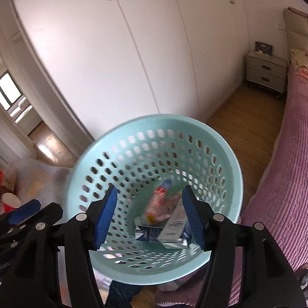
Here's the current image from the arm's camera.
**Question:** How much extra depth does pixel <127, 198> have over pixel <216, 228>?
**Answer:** 27.5 cm

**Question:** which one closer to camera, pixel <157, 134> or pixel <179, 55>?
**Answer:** pixel <157, 134>

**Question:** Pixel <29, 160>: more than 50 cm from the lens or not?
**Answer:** no

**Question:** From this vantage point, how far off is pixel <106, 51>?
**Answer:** 41.7 cm

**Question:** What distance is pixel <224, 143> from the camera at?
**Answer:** 18.1 cm

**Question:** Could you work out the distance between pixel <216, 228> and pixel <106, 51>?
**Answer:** 57.9 cm

